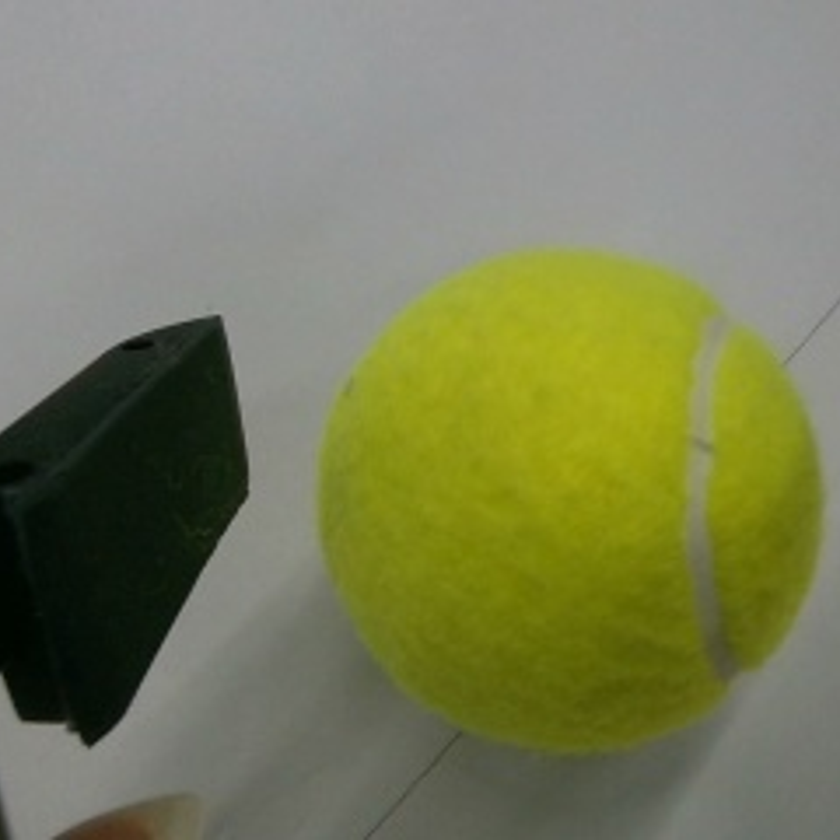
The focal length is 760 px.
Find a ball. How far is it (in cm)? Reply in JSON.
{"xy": [572, 502], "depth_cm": 7.3}
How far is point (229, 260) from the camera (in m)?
0.151
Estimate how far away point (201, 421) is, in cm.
8.5
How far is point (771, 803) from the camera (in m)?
0.123
